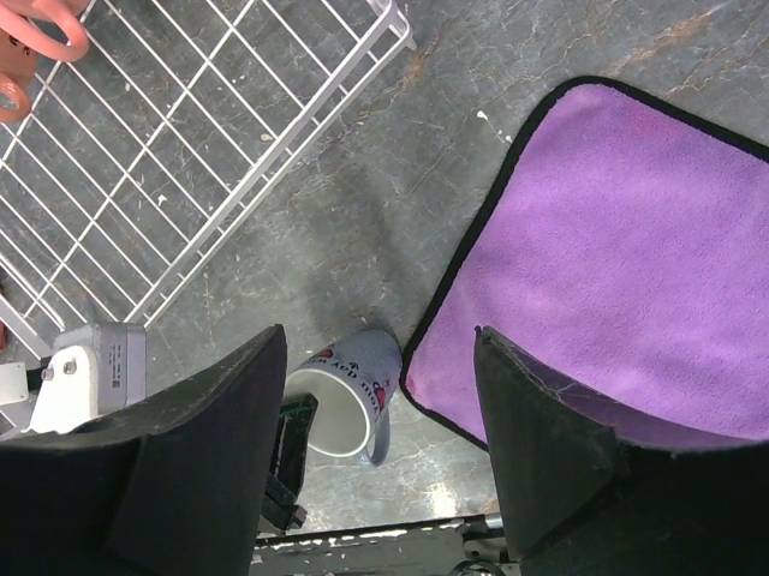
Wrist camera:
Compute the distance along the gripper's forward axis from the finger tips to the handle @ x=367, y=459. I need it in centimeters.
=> Looks like 3.6 cm.
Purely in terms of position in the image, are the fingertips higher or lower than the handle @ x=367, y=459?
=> The fingertips are higher in the image.
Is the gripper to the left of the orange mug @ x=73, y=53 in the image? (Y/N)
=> N
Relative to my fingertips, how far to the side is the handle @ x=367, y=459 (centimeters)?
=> From here, 1.0 cm left.
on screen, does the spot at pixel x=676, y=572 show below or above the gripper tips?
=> In the 2D image, the spot at pixel x=676, y=572 is below the gripper tips.
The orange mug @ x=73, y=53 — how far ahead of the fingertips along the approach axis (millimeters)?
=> 223 mm ahead.
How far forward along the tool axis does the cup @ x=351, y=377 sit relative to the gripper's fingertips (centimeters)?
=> Roughly 6.5 cm.
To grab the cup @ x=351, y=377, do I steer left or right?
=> Left, I think.
